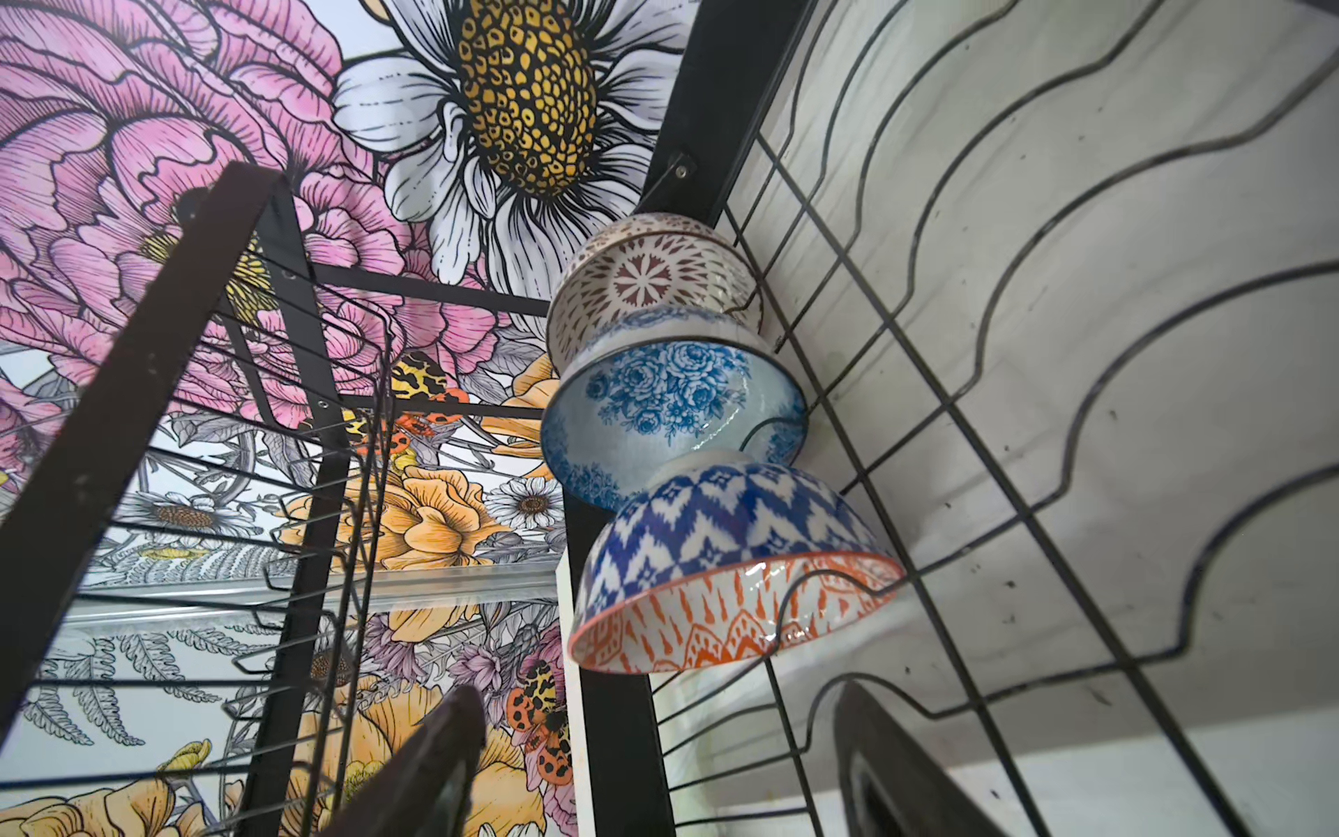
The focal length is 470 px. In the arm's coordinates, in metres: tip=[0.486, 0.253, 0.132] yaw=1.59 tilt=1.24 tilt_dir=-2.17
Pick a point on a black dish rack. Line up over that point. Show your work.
Black dish rack: pixel (623, 724)
Spot straight below the gripper: (1004, 643)
Offset right in the picture ≈ -0.225 m
Offset up in the picture ≈ -0.099 m
Picture right, in the arm's axes = (cos(yaw), sin(yaw)) = (cos(1.59), sin(1.59)) = (-0.019, 1.000)
Picture up, in the arm's axes = (-sin(yaw), cos(yaw)) = (-1.000, -0.019)
Move = offset right × picture right + offset up × picture up = -0.225 × (-0.019, 1.000) + (-0.099) × (-1.000, -0.019) = (0.103, -0.223) m
Goal = tip + move = (0.486, 0.253) + (0.103, -0.223) = (0.589, 0.030) m
Length of the move = √(0.103² + (-0.223)²) = 0.246 m
Lined up to begin with (within 0.02 m)? 0.246 ≥ 0.02, so no
